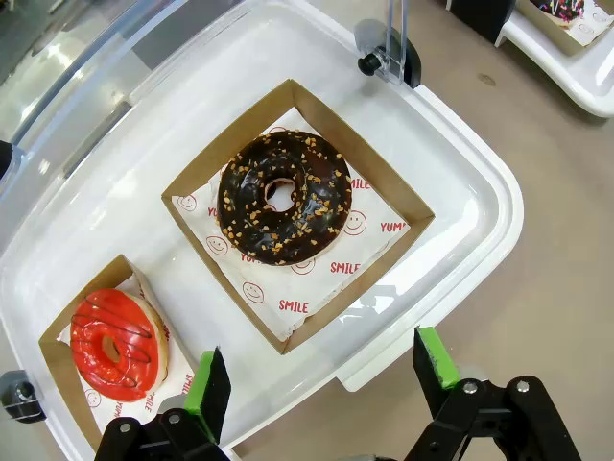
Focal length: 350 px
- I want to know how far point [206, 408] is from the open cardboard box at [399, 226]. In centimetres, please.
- 17.2 centimeters
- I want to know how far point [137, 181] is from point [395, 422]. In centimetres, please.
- 28.7 centimeters
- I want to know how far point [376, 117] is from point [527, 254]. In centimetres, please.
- 15.4 centimeters
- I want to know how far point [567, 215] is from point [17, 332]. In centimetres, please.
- 53.6 centimeters
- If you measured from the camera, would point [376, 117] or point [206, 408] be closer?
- point [206, 408]
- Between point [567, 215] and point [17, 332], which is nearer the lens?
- point [567, 215]
